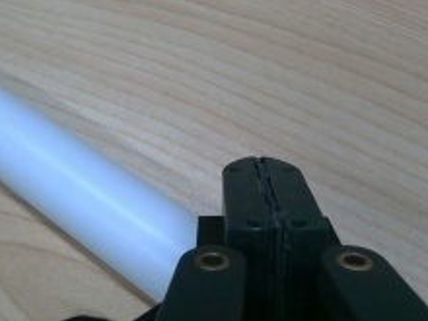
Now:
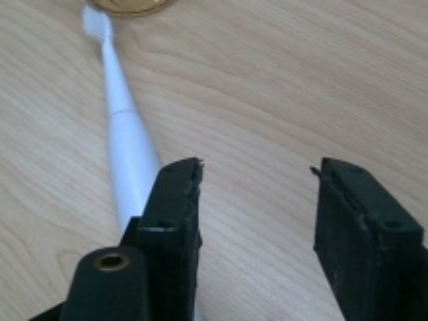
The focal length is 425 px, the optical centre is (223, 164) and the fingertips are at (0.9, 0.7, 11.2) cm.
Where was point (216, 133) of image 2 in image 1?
[136, 35]
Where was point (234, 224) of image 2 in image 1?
[161, 143]
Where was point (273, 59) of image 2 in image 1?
out of view
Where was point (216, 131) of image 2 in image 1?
[136, 33]
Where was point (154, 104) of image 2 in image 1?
[56, 9]
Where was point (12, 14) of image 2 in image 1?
out of view
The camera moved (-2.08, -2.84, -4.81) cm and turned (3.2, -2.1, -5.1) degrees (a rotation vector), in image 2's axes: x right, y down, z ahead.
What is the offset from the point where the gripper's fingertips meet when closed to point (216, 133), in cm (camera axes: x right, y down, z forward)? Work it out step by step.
Match in image 1: (136, 35)
Lens distortion: small
Without the rotation = (136, 35) rotated by (-3.2, 2.1, 5.1) degrees = (164, 55)
Shift in y = 55 − 133 = -78 px
Pixels from centre = 55 − 164 = -109 px
Depth = (focal length × move down − pixels from centre × move ahead) ÷ shift = (425 × (-2.84) − (-109) × (-4.81)) ÷ (-78) = (-1207 − 524.29) ÷ (-78) = -1731.29 ÷ (-78) = 22.2 cm
Right of the camera = (x − centre x) × depth ÷ focal length = (216 − 223) × 22.2 ÷ 425 = -0.4 cm
Down from the camera = (y − centre y) × depth ÷ focal length = (133 − 164) × 22.2 ÷ 425 = -1.6 cm
Offset = (right, down, depth) − fingertips = (-0.4, -1.6, 22.2) − (0.9, 0.7, 11.2) = (-1.3, -2.3, 11.0) cm
Between the fingers? no
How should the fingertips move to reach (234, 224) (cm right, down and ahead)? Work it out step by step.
Match in image 1: (161, 143)
Lens distortion: small
Without the rotation = (161, 143) rotated by (-3.2, 2.1, 5.1) degrees = (178, 162)
Shift in y = 162 − 224 = -62 px
Pixels from centre = 162 − 164 = -2 px
Depth = (focal length × move down − pixels from centre × move ahead) ÷ shift = (425 × (-2.84) − (-2) × (-4.81)) ÷ (-62) = (-1207 − 9.62) ÷ (-62) = -1216.62 ÷ (-62) = 19.6 cm
Right of the camera = (x − centre x) × depth ÷ focal length = (234 − 223) × 19.6 ÷ 425 = 0.5 cm
Down from the camera = (y − centre y) × depth ÷ focal length = (224 − 164) × 19.6 ÷ 425 = 2.8 cm
Offset = (right, down, depth) − fingertips = (0.5, 2.8, 19.6) − (0.9, 0.7, 11.2) = (-0.4, 2.1, 8.4) cm
Between the fingers? no
